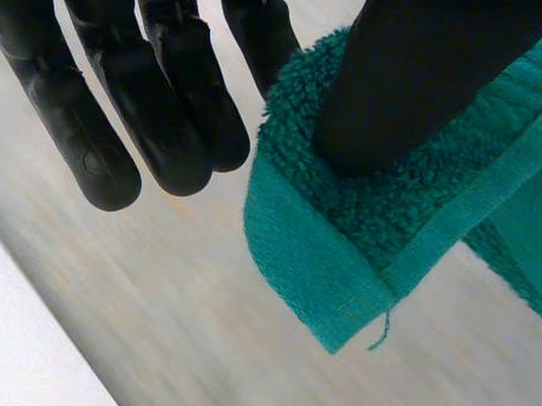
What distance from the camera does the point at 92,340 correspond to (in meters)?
0.57

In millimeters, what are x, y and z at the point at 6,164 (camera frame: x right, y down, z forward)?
(-367, -53, 612)

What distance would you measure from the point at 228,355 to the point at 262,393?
0.06 metres

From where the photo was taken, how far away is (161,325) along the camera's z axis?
55.5cm

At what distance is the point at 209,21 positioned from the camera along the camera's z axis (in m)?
0.58

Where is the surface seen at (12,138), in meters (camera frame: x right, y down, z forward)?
(-0.360, -0.090, 0.614)

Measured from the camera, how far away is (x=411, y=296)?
20.08 inches

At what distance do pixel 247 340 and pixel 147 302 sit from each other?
0.13m

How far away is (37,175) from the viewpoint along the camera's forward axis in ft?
1.97

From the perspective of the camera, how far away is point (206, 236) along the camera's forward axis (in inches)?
21.81

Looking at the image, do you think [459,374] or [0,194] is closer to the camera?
[459,374]

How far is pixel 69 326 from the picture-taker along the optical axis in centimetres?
57.5

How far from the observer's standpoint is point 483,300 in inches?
19.65

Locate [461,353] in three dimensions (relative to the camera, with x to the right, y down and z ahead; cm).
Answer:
(19.6, 15.6, 49.8)

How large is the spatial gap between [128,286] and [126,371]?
104mm

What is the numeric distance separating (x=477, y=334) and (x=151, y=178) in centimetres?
40.5

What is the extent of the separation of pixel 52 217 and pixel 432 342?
0.48 m

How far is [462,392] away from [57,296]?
488mm

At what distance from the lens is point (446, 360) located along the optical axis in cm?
50.0
